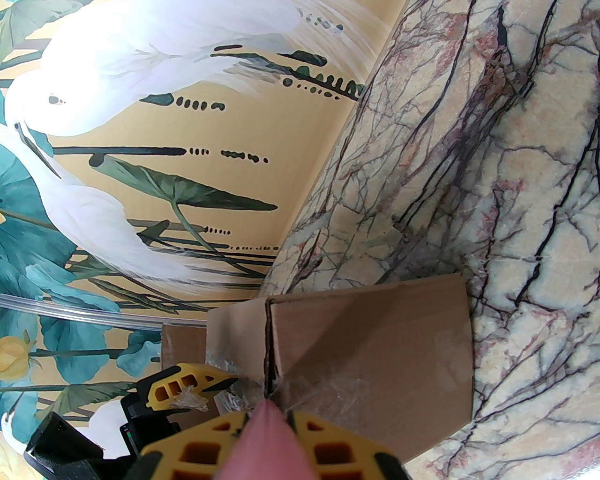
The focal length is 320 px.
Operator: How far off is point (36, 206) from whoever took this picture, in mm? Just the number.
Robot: 514
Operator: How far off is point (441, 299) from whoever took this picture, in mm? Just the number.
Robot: 192
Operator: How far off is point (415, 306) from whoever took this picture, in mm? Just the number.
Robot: 180
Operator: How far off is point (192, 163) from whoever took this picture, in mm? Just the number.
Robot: 508
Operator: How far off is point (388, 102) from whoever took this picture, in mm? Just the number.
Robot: 343
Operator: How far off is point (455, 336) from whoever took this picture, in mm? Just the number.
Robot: 192
